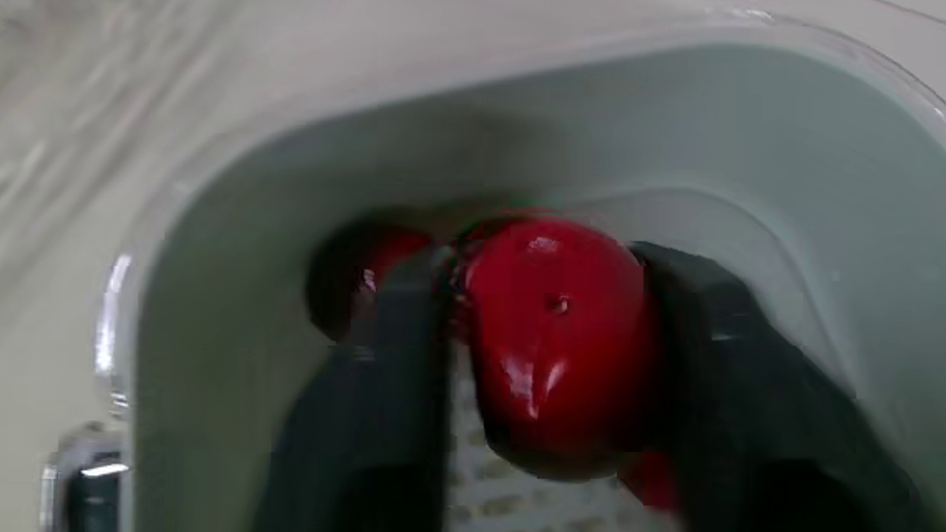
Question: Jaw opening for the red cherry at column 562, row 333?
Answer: Approx. 2.2 cm

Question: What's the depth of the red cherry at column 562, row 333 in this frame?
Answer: Approx. 7.5 cm

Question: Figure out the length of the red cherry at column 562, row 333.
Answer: Approx. 3.2 cm

